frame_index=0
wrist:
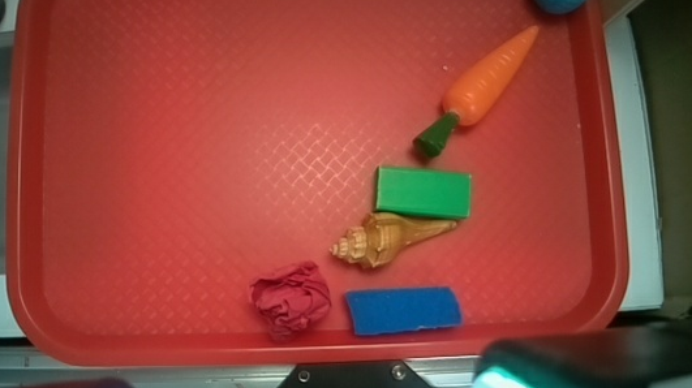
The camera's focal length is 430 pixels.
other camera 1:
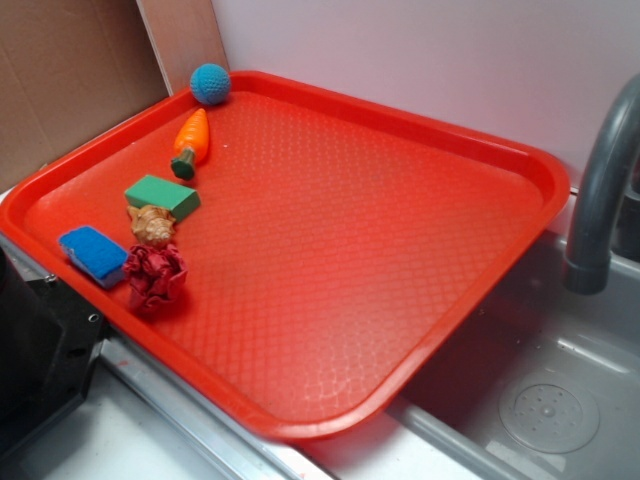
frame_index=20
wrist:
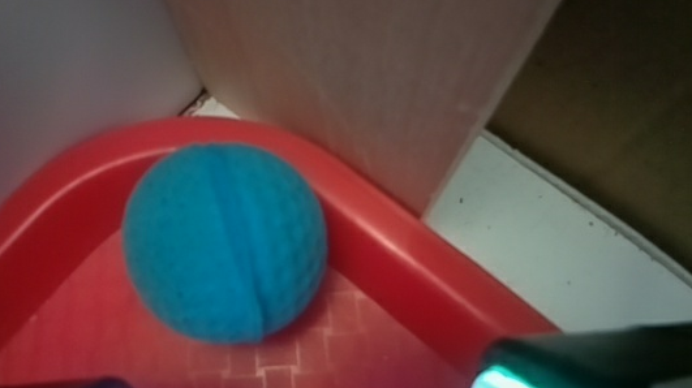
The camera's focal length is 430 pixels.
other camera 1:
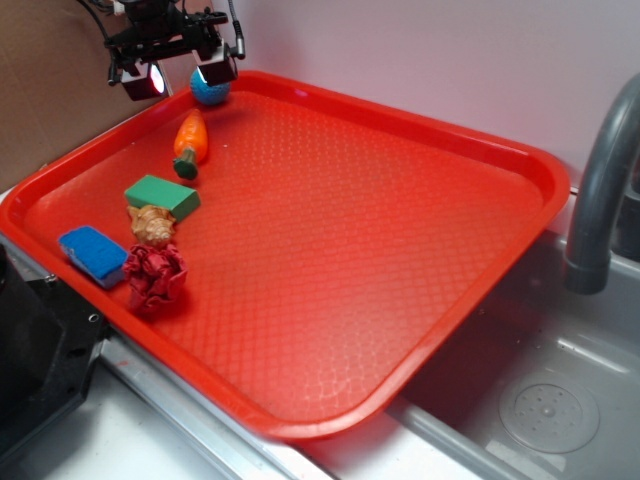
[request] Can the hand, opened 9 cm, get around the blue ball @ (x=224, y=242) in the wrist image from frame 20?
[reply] yes
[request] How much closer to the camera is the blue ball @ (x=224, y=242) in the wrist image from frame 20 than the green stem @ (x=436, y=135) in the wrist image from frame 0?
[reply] 20.2 cm
